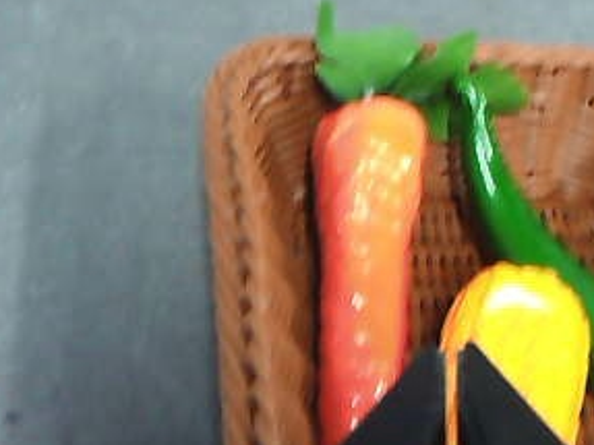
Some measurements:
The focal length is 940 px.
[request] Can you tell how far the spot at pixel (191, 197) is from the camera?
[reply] ~37.8 cm
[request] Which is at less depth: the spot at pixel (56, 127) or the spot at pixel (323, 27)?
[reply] the spot at pixel (323, 27)
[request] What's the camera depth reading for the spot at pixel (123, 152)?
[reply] ~38.9 cm
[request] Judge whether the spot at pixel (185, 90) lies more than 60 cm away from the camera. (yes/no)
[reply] no
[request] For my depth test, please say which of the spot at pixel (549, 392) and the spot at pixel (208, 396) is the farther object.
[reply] the spot at pixel (208, 396)
